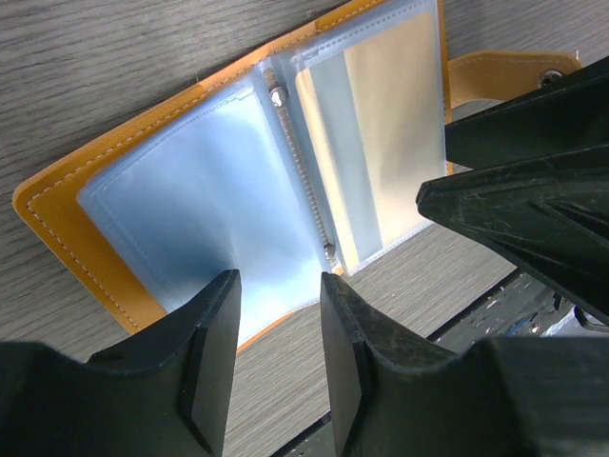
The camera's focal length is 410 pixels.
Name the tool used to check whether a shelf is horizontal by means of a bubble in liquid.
A spirit level
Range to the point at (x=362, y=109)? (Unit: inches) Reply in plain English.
The point at (x=362, y=109) lies at roughly 5.7 inches from the camera.
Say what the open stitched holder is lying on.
The holder is lying on a grey wood-grain surface.
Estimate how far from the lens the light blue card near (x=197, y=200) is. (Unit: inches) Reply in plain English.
The range from the camera to the light blue card near (x=197, y=200) is 5.0 inches.
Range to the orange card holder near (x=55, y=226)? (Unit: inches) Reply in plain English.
The scene depth at the orange card holder near (x=55, y=226) is 4.3 inches.
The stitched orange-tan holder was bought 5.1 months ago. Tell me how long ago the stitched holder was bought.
The stitched holder was bought 5.1 months ago.
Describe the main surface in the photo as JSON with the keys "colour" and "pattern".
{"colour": "grey", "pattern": "wood grain"}
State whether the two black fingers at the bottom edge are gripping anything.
No, the two fingers are apart with nothing visibly gripped between them.
